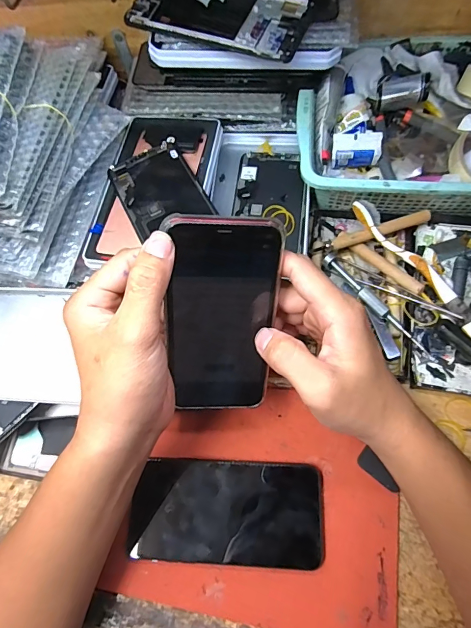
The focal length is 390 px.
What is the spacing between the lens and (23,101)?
324mm

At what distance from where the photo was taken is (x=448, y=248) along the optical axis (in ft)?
1.286

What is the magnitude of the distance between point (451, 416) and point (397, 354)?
6.8 cm

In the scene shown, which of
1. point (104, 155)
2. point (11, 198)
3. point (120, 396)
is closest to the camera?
point (120, 396)

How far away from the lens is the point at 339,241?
0.384 m

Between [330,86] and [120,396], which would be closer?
[120,396]

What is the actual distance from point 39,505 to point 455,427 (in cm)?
32.6

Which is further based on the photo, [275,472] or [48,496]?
[275,472]

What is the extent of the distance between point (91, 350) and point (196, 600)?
0.221 m

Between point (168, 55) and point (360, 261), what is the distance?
10.50 inches

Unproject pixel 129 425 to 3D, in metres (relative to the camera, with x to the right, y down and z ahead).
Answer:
(-0.063, 0.066, 0.233)

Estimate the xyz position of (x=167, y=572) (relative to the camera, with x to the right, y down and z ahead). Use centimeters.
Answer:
(-5.4, 20.5, 31.2)

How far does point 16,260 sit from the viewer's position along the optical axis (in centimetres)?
33.7

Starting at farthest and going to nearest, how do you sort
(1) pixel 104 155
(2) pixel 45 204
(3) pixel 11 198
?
(1) pixel 104 155 → (2) pixel 45 204 → (3) pixel 11 198

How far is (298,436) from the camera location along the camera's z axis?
34.3 centimetres

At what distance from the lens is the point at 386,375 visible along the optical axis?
0.254m

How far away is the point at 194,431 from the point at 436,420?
21.3cm

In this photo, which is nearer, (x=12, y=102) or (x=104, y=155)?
(x=12, y=102)

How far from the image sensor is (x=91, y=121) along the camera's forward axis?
14.58 inches

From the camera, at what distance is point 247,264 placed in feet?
0.837

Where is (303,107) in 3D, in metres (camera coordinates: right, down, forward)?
(0.068, -0.206, 0.392)

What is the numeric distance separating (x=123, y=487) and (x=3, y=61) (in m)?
0.341

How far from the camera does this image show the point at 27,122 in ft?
1.054
